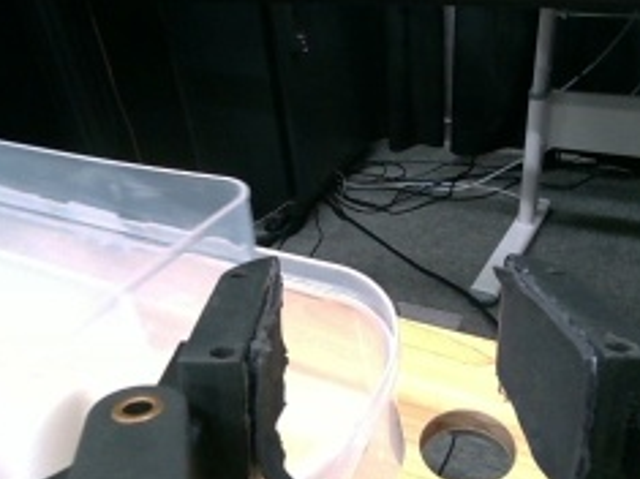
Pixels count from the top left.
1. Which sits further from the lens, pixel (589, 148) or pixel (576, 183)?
Pixel (576, 183)
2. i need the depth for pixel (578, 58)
About 5.1 feet
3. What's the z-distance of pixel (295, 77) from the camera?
About 5.0 feet
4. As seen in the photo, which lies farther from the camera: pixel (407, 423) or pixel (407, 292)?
Pixel (407, 292)
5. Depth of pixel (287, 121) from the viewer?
About 5.0 feet
